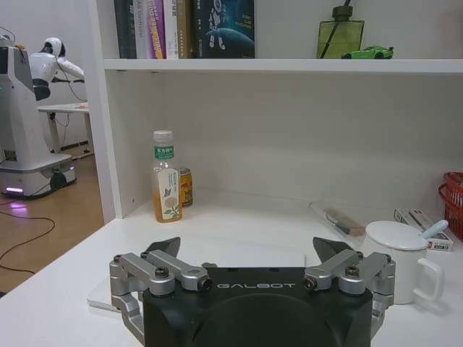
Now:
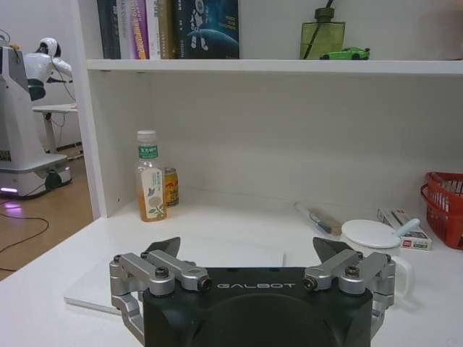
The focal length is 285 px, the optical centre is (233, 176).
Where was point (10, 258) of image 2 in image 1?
[17, 258]
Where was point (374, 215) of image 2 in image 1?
[391, 215]
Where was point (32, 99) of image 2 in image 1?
[37, 99]
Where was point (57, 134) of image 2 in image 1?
[61, 134]
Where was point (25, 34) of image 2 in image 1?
[29, 34]
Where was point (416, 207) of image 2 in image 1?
[433, 207]
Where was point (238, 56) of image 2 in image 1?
[253, 56]
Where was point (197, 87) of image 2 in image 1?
[210, 87]
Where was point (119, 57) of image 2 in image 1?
[135, 57]
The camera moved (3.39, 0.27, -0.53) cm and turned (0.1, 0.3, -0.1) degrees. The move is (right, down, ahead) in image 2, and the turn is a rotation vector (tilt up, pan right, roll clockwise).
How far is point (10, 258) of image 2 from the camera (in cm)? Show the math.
In image 1: (17, 258)
Lens distortion: small
Without the rotation = (17, 258) rotated by (-0.1, -0.3, 0.1) degrees = (14, 258)
Parallax in x = 14 - 10 = 4 px, too small to triangulate
Estimated depth ≈ 172.7 cm
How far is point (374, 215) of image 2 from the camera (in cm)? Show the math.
In image 1: (391, 215)
Lens distortion: small
Without the rotation = (391, 215) rotated by (-0.1, -0.3, 0.1) degrees = (389, 216)
Parallax in x = 389 - 374 = 15 px
Pixels from centre = 389 - 233 = 156 px
Depth = (focal length × move right - pixels from centre × move ahead) / parallax = (285 × 3.39 - 156 × (-0.53)) / 15 = (966.15 - (-82.68)) / 15 = 1048.83 / 15 = 69.9 cm
